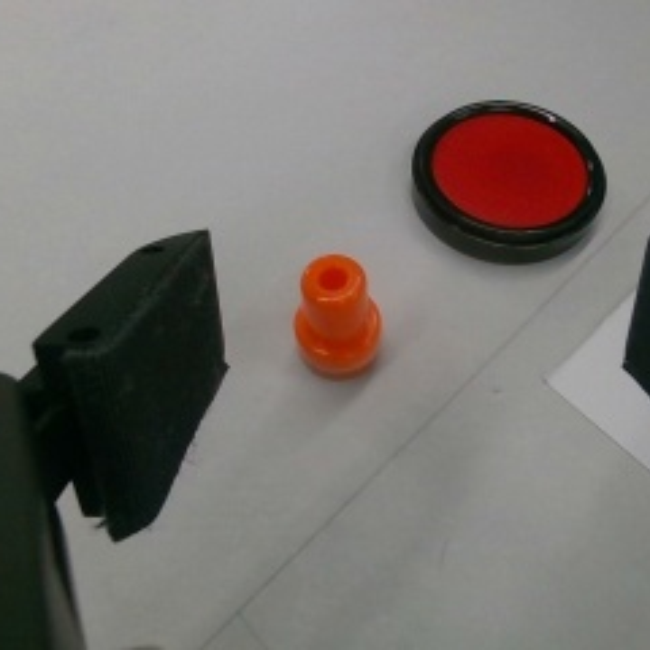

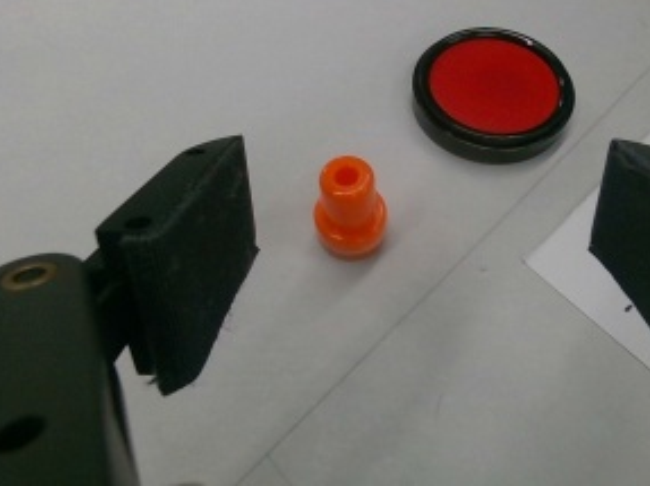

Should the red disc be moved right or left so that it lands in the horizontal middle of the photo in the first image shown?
left
